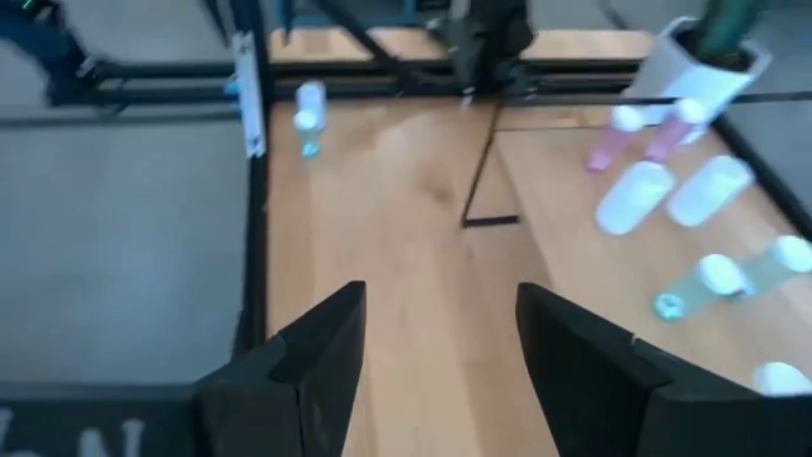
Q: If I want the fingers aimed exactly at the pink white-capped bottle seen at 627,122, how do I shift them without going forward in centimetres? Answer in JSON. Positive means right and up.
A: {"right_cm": 17.5, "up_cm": 1.8}
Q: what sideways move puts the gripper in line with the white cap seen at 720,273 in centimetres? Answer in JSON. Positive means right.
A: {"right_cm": 19.6}
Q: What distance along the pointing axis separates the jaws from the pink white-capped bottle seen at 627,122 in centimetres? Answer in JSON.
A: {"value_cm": 25.8}
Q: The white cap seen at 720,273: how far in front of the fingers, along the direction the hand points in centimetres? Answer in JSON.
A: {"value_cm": 14.5}
